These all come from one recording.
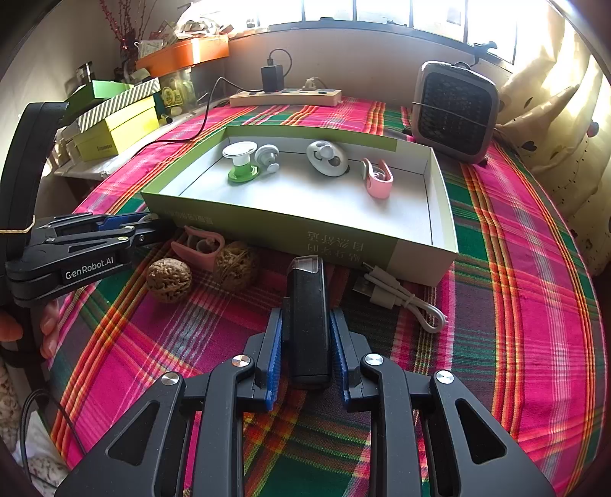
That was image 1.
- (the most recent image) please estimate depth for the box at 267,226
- About 14.2 cm from the camera.
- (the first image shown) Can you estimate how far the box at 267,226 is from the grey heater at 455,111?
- Around 27.9 cm, point to point.
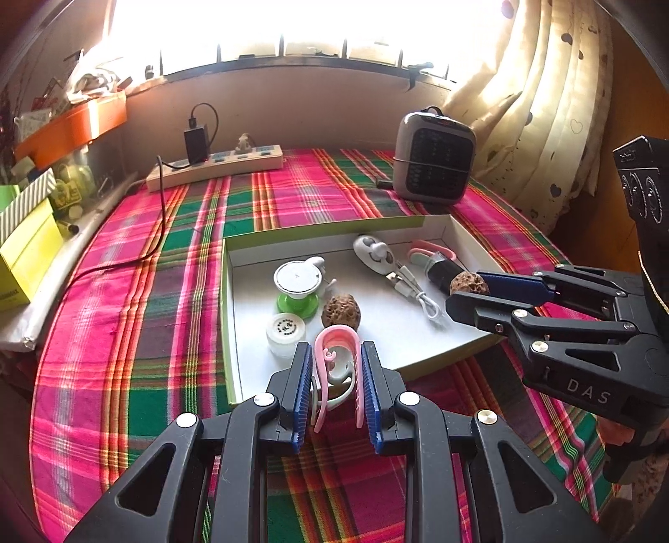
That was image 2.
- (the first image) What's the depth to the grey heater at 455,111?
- The depth is 21.0 cm.
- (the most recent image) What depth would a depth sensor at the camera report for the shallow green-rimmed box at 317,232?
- 23.1 cm from the camera.
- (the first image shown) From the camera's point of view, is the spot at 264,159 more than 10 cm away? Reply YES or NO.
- YES
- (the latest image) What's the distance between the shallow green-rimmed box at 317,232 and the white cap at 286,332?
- Estimated: 10.4 cm.
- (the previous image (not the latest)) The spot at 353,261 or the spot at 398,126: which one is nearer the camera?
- Pretty sure it's the spot at 353,261.
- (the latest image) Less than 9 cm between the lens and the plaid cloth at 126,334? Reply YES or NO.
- NO
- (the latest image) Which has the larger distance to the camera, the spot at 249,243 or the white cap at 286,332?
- The spot at 249,243 sits farther back.
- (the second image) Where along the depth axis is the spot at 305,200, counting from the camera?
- Around 32.8 cm.
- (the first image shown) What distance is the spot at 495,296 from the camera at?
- 12.8 cm or so.
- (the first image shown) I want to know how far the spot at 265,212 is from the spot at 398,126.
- 33.8 cm
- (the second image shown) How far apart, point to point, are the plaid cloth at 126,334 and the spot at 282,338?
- Estimated: 14.7 cm.
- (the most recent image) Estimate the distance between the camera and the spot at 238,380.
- The depth is 14.9 cm.
